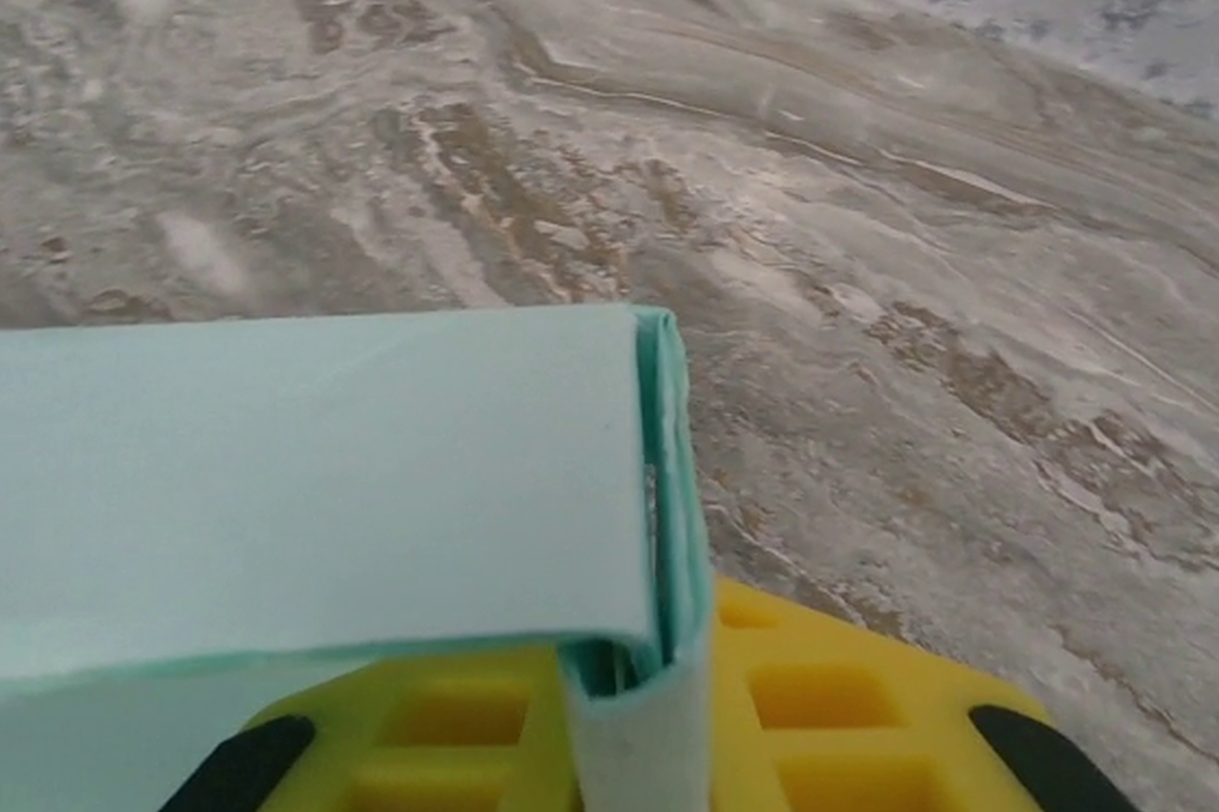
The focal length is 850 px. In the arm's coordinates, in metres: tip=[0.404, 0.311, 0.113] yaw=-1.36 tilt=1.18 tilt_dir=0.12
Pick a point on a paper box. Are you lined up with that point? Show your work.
Paper box: pixel (301, 473)
Going straight down, the gripper lands at: (534, 803)
Offset right in the picture ≈ -0.031 m
Offset up in the picture ≈ -0.007 m (as if seen from straight overhead; perspective puts the point's pixel above the landing spot)
Picture right, in the arm's axes = (cos(yaw), sin(yaw)) = (cos(-1.36), sin(-1.36)) = (0.209, -0.978)
Picture up, in the arm's axes = (-sin(yaw), cos(yaw)) = (0.978, 0.209)
Move = offset right × picture right + offset up × picture up = -0.031 × (0.209, -0.978) + (-0.007) × (0.978, 0.209) = (-0.013, 0.029) m
New position = tip + move = (0.404, 0.311) + (-0.013, 0.029) = (0.391, 0.340) m
Length of the move = √((-0.013)² + 0.029²) = 0.032 m
Lined up (within 0.02 m)? 0.032 ≥ 0.02, so no
